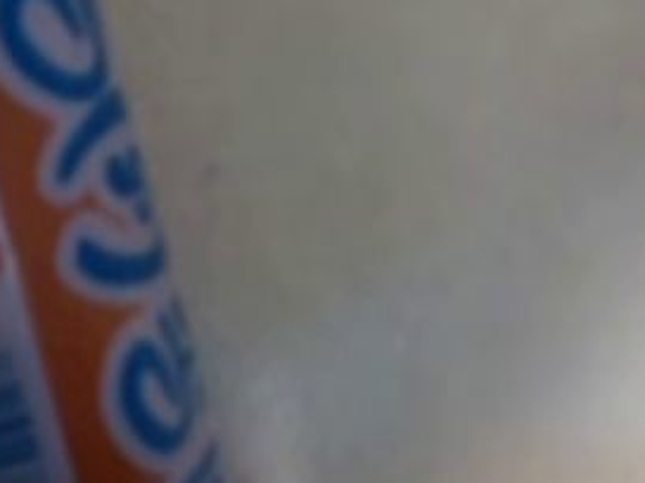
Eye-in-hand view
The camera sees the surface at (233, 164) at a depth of 12 cm.
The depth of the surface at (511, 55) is 12 cm.
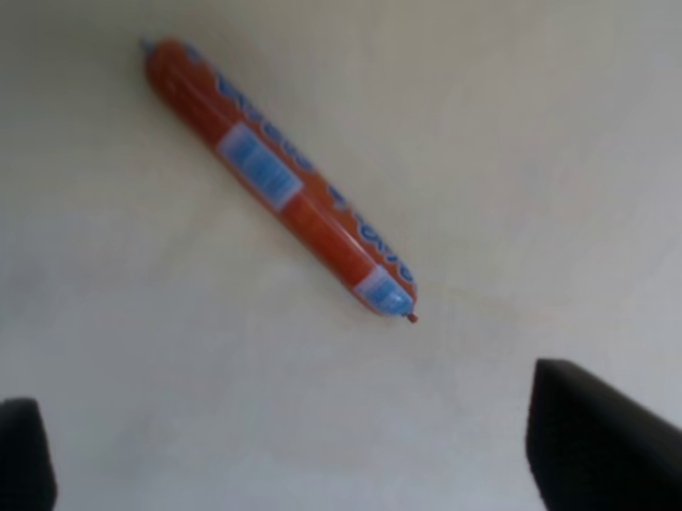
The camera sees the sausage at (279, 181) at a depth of 30 cm.
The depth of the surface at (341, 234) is 30 cm.
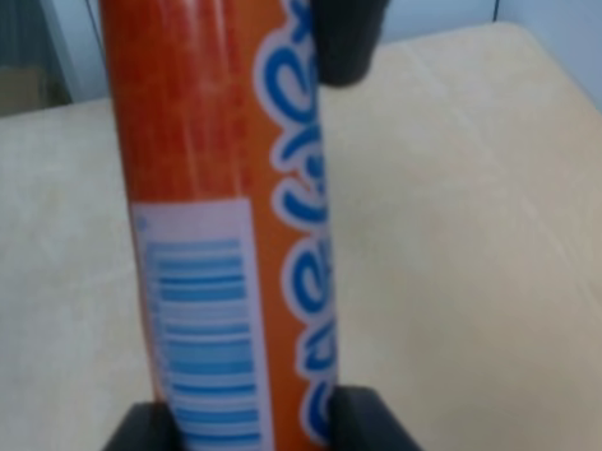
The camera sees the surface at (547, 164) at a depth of 48 cm.
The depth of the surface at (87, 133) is 51 cm.
